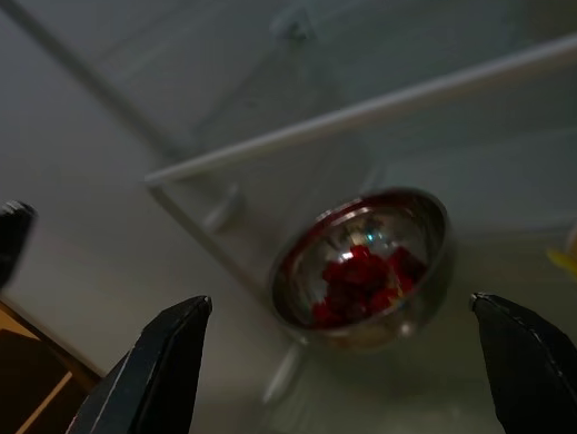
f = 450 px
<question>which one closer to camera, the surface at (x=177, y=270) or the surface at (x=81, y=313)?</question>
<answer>The surface at (x=81, y=313)</answer>
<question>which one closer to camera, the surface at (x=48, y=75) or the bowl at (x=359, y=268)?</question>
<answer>The surface at (x=48, y=75)</answer>
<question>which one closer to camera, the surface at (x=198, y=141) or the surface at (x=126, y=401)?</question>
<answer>The surface at (x=126, y=401)</answer>
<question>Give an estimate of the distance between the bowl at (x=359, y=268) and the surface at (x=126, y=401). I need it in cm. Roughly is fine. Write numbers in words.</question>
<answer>Thirty-five centimetres</answer>
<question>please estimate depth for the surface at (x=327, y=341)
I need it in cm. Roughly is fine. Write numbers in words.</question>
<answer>Thirty-three centimetres</answer>
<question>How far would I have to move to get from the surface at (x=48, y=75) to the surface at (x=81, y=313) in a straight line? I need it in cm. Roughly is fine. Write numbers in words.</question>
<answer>Sixteen centimetres</answer>
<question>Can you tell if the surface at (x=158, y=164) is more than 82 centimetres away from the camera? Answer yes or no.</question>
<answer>No</answer>
